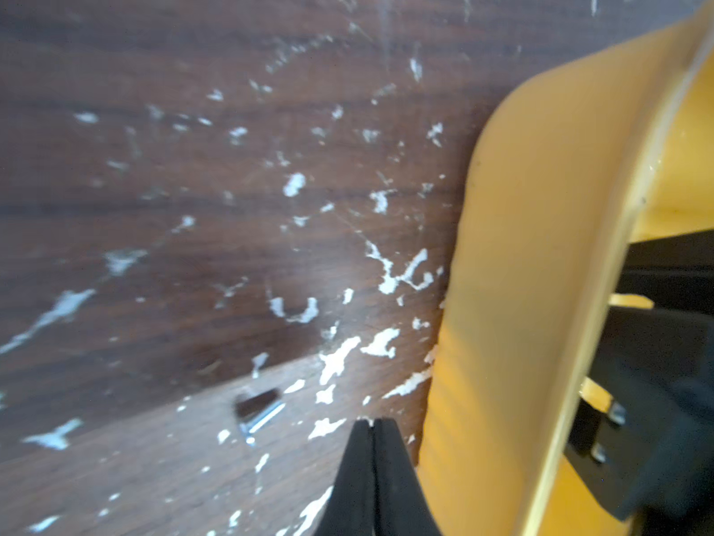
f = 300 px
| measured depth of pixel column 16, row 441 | 9 cm |
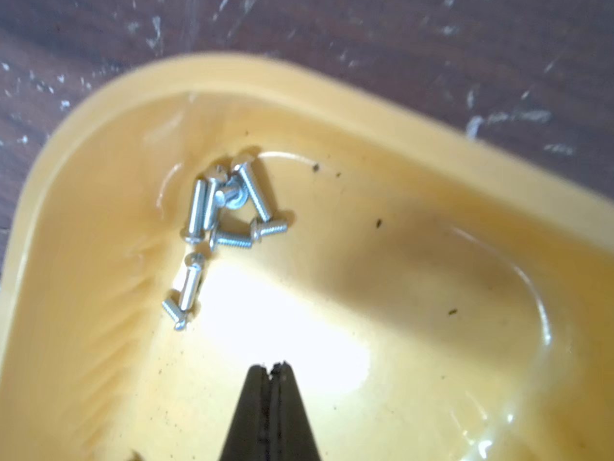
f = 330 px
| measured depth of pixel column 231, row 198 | 12 cm |
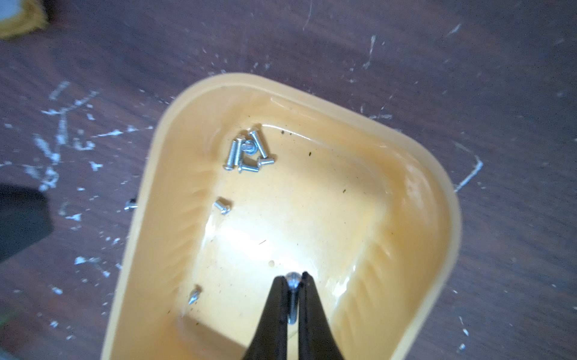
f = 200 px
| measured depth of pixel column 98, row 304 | 21 cm |
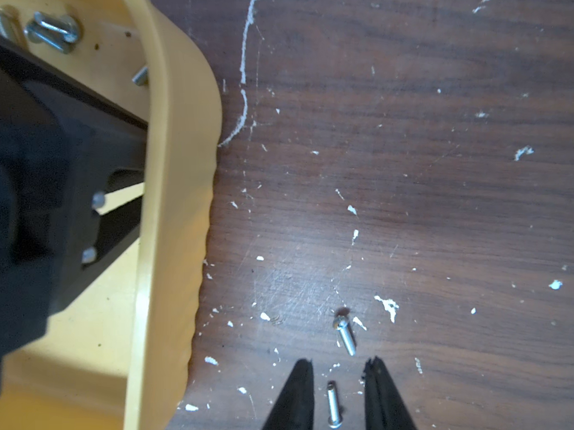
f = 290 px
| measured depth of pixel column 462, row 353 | 16 cm |
